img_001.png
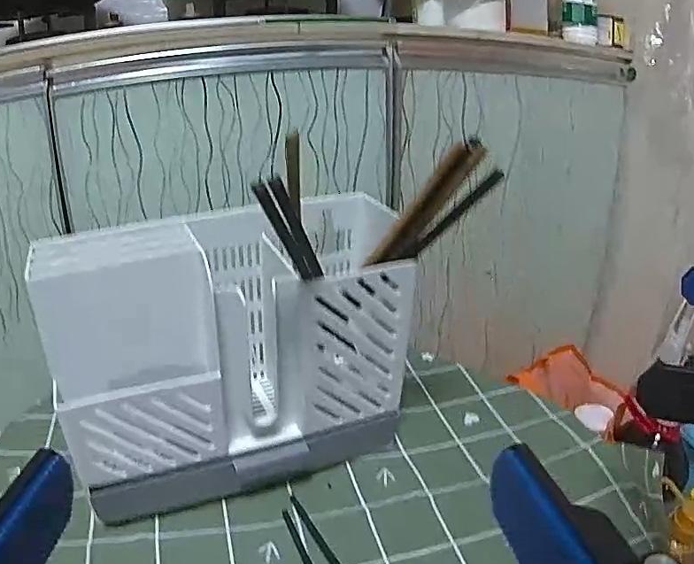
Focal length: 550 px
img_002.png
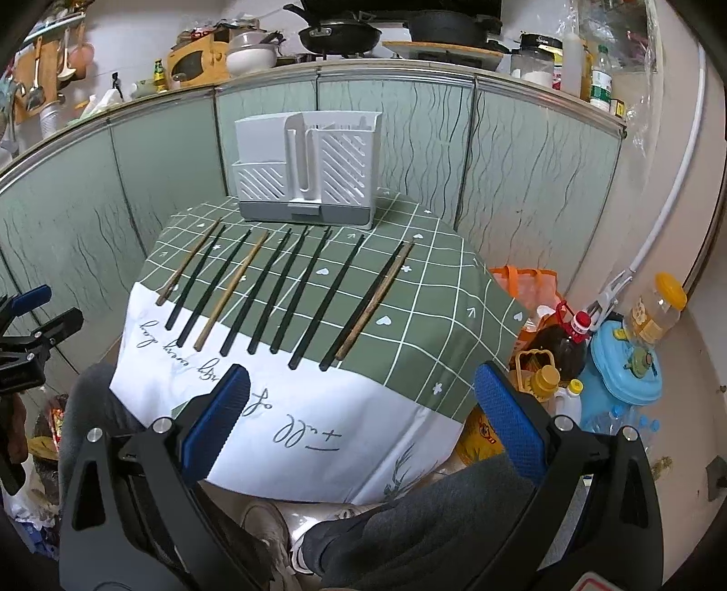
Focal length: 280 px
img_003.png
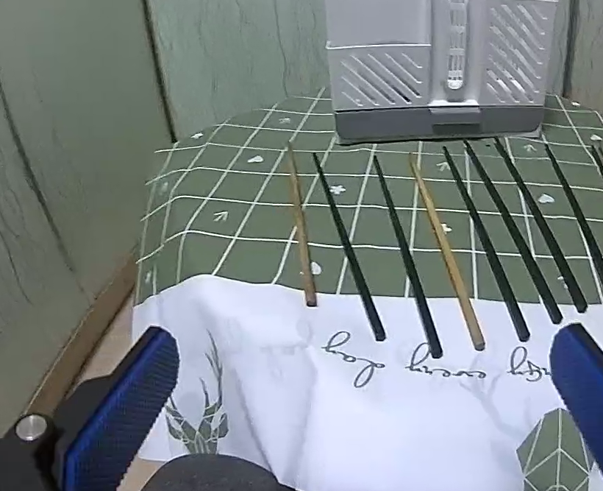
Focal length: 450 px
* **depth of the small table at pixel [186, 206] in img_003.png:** 42.0 cm.
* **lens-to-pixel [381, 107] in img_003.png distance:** 45.1 cm.
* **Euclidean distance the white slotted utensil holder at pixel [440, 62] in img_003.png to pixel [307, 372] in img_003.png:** 33.3 cm.
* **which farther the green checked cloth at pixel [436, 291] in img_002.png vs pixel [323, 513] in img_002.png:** Pixel [323, 513] in img_002.png.
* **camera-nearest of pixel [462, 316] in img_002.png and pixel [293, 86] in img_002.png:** Pixel [462, 316] in img_002.png.
